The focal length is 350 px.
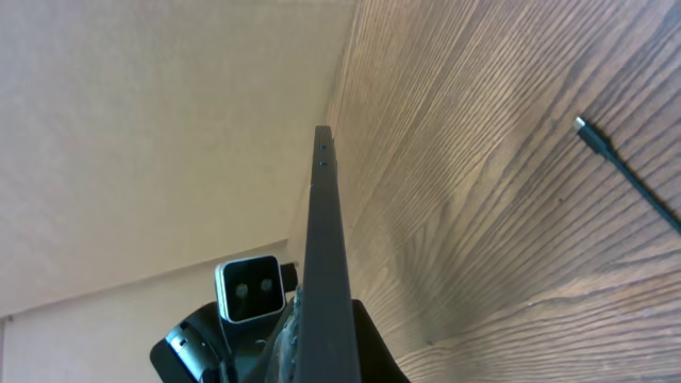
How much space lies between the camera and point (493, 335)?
0.36 meters

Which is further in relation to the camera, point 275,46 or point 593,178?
point 275,46

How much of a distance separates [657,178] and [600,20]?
0.10m

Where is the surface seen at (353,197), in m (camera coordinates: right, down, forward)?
(0.026, 0.012, 0.553)

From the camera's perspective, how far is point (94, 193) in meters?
0.52

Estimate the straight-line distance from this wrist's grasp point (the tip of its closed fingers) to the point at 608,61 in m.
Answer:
0.24

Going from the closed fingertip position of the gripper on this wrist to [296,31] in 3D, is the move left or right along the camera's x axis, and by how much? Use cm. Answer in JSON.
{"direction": "left", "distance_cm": 5.0}

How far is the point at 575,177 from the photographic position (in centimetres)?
25.0

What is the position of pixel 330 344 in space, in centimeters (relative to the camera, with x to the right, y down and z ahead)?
(-0.1, 2.8, 6.3)

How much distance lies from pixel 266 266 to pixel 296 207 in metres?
0.56

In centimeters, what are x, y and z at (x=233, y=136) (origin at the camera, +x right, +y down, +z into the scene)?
(-16.1, -8.3, 53.6)

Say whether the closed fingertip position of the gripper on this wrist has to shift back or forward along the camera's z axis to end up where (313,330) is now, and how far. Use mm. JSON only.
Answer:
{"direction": "back", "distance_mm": 30}

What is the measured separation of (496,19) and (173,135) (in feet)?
1.38

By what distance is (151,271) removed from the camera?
2.612 ft

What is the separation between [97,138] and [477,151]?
45.7 cm

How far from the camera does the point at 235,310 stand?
0.781 ft

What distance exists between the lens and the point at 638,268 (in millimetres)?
230

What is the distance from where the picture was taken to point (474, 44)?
0.973 feet

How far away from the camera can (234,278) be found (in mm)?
239

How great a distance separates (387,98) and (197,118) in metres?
0.26

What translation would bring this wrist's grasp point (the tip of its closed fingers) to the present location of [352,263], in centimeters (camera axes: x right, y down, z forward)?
(2.8, 9.7, 52.5)

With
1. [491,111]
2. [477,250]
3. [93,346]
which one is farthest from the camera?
[93,346]

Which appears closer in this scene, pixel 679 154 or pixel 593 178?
pixel 679 154

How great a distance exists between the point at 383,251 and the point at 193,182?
34.0cm

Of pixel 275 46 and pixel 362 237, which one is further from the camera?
pixel 362 237

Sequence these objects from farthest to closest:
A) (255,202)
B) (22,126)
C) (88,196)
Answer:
(255,202)
(88,196)
(22,126)

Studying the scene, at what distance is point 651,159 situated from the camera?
0.21m
